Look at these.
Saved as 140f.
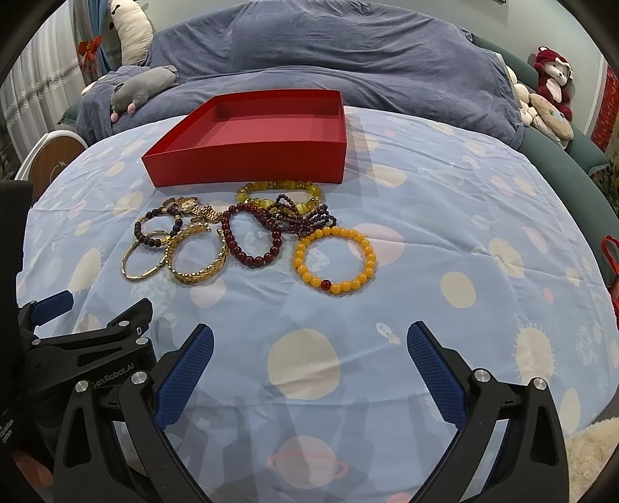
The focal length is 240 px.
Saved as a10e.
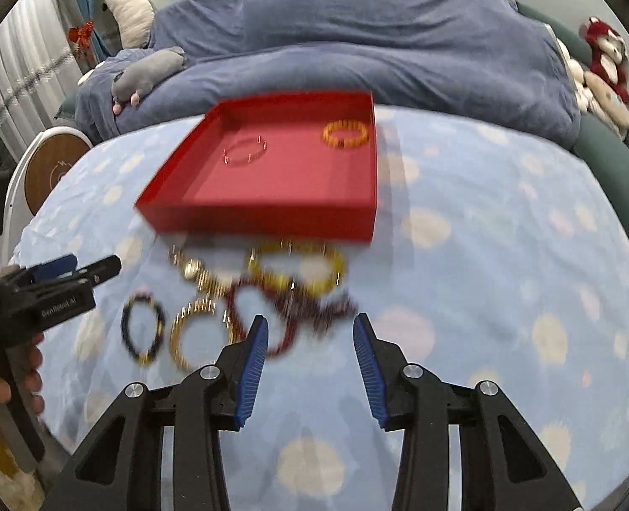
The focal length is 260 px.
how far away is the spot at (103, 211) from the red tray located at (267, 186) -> 282 millimetres.
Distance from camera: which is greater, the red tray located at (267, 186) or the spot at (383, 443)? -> The red tray located at (267, 186).
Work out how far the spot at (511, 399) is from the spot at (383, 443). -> 106 millimetres.
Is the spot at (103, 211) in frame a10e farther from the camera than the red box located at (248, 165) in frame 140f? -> Yes.
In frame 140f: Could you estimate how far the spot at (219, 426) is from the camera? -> 113 millimetres.
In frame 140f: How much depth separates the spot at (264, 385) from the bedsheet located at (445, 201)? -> 102 millimetres.
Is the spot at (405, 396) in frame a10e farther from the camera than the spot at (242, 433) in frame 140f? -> No.
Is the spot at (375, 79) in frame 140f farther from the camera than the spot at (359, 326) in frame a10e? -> Yes.
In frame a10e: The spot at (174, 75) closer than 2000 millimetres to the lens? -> Yes.
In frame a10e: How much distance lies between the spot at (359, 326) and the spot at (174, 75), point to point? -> 1399 millimetres.
